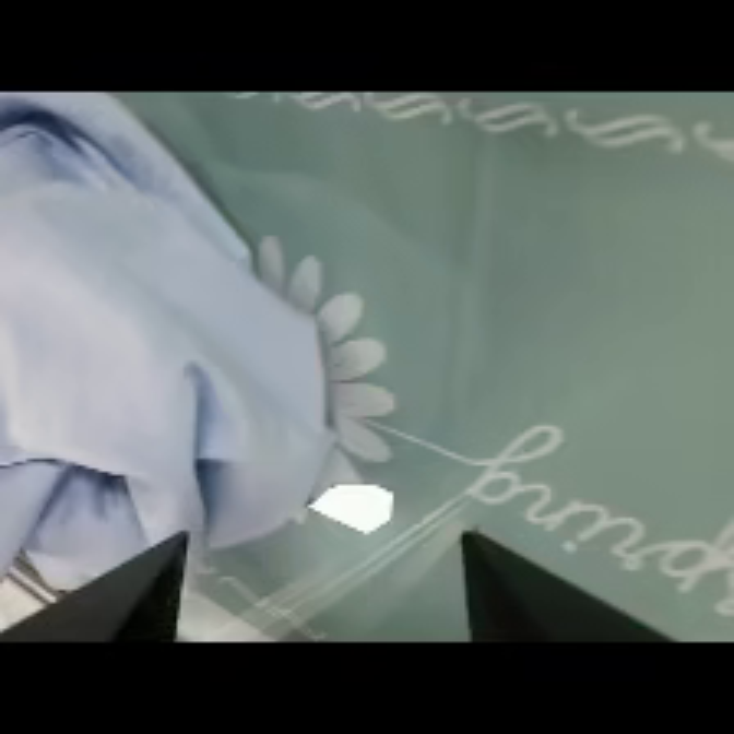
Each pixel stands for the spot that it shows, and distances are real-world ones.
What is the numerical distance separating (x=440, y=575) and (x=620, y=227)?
14.5 centimetres

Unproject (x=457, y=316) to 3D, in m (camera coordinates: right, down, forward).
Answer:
(0.047, -0.031, 0.254)

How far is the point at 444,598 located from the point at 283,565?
0.276 ft

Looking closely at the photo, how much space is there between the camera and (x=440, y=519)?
0.284 m

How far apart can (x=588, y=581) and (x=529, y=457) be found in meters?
0.047

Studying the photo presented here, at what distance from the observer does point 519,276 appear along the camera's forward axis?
237 mm

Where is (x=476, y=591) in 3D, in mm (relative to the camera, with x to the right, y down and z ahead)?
(38, 45, 182)

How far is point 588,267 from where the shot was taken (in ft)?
0.734

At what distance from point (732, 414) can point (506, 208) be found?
8.9 centimetres

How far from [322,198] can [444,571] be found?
0.148 meters

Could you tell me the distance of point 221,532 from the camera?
30.4 cm

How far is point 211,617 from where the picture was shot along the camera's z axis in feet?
1.304

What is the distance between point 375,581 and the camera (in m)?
0.314

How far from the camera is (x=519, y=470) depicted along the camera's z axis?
0.256 metres

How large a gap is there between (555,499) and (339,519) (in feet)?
0.322

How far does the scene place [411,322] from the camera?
0.871 ft

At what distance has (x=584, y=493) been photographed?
0.243 m

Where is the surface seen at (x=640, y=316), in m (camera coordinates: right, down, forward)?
(0.093, -0.027, 0.218)
